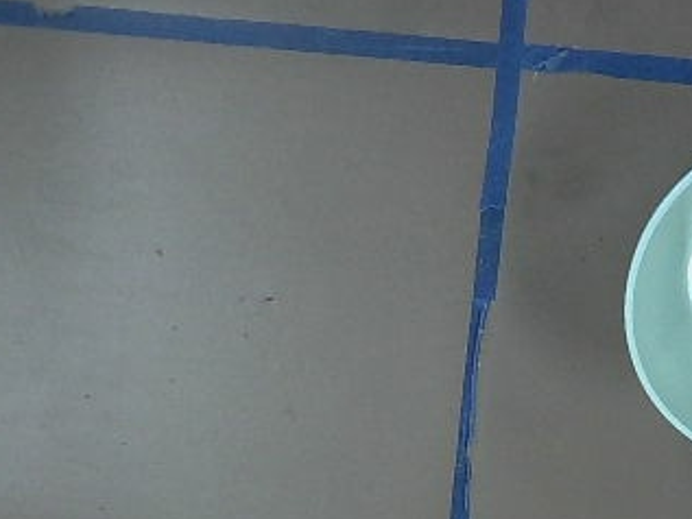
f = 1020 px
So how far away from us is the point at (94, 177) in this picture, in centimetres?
Around 44.8 centimetres.
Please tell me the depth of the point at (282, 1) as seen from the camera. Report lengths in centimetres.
Around 42.4 centimetres.
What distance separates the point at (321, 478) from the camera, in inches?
Around 18.3 inches.
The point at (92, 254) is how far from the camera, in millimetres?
Around 455 millimetres.
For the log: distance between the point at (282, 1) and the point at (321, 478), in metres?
Around 0.208 metres.
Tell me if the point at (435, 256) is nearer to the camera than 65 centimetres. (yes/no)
Yes.
